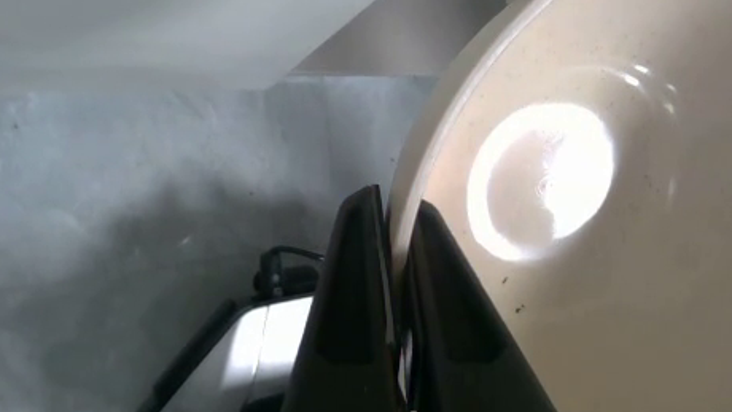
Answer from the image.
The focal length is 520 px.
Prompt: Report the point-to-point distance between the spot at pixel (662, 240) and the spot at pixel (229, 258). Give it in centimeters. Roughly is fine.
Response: About 64 cm.

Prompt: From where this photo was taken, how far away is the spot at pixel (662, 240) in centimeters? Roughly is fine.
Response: About 17 cm.

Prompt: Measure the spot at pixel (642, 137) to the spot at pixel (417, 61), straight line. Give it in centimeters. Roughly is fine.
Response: About 58 cm.

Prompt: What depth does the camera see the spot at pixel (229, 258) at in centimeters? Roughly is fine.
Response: About 74 cm.

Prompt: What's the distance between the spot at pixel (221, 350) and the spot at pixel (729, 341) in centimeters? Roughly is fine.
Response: About 44 cm.

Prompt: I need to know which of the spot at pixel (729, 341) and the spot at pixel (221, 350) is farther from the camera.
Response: The spot at pixel (221, 350).

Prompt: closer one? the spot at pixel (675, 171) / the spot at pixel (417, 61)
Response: The spot at pixel (675, 171).

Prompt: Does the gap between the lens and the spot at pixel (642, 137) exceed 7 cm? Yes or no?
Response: Yes.

